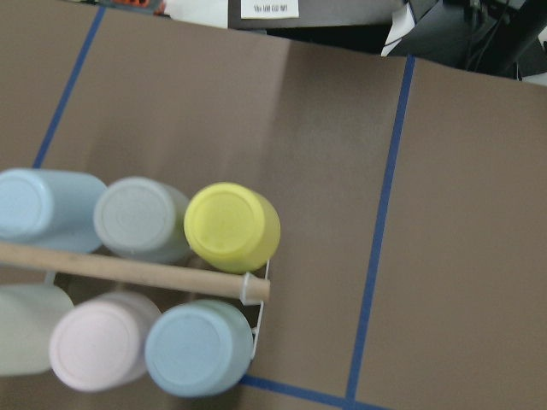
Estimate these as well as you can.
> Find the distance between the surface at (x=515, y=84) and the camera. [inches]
The surface at (x=515, y=84) sits about 18 inches away.
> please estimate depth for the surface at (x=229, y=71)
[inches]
It's about 19 inches away.
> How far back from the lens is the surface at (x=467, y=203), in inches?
Maybe 17 inches.
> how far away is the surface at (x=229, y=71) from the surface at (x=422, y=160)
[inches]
Somewhere around 10 inches.
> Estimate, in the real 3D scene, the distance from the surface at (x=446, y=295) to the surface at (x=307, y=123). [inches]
Approximately 10 inches.
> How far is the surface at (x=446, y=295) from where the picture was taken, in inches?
Somewhere near 16 inches.
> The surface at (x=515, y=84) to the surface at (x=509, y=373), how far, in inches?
About 13 inches.
